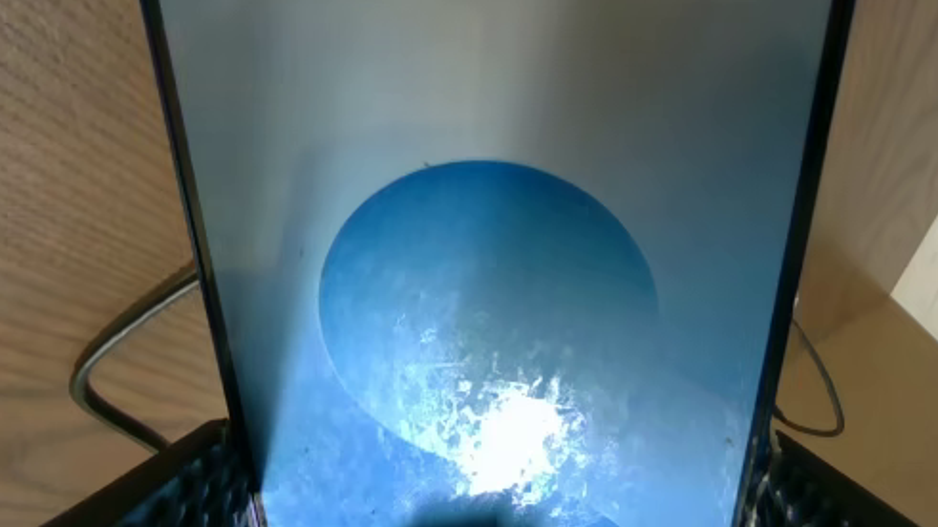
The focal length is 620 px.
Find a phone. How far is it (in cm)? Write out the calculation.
Position in the image: (499, 94)
Endpoints: (193, 244), (803, 244)
Size in pixels = 803 - 193 = 610 px
True size ≈ 8.0 cm
Depth = focal length * true size / size in pixels = 620 * 8.0 / 610 = 8.1 cm
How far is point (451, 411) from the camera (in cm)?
9.0
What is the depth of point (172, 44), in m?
0.073
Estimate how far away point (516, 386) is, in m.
0.088
